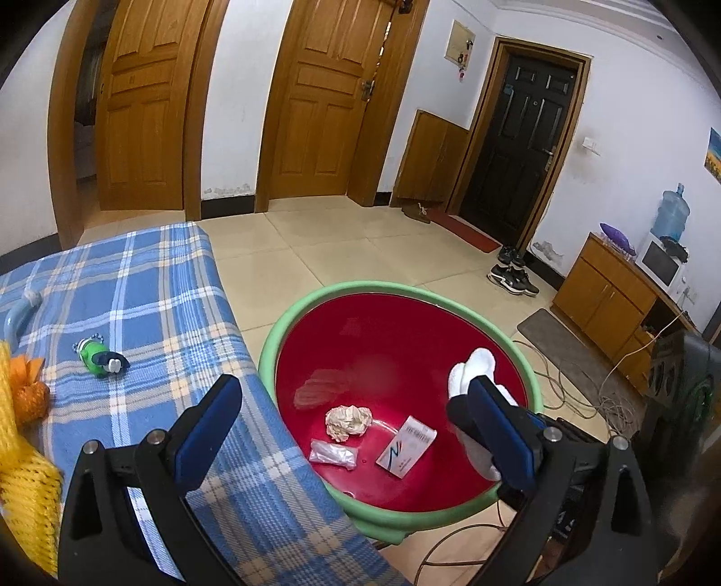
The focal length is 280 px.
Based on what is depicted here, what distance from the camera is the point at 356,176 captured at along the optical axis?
213.3 centimetres

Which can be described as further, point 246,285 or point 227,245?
point 227,245

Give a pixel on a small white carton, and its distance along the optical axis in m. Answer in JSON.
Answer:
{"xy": [406, 446], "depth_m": 0.344}

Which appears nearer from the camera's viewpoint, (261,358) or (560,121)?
(261,358)

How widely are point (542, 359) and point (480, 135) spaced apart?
2153mm

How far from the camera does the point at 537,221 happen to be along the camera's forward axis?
189.0 centimetres

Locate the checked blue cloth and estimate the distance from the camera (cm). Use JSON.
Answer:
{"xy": [149, 288], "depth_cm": 19.6}

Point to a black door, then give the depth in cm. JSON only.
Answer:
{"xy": [517, 149], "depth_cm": 194.5}

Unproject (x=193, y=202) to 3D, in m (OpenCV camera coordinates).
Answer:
(-0.964, -0.562, 1.360)

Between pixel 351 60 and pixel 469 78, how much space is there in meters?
1.110

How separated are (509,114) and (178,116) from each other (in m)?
2.686

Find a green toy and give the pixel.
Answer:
[100,358]

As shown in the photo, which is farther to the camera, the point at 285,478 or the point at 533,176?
the point at 533,176

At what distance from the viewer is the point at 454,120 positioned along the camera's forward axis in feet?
6.588

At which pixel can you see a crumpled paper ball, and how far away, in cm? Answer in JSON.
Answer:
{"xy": [347, 420], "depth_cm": 37.3}

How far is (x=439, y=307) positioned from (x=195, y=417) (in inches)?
10.76

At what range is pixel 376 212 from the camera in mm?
2109

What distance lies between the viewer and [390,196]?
2.256 meters

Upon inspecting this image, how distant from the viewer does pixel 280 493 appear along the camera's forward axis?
10.9 centimetres

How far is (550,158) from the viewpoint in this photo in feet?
5.580

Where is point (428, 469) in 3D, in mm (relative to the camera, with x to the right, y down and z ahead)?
(104, 249, 339)

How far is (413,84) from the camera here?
1606mm

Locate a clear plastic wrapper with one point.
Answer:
[332, 454]
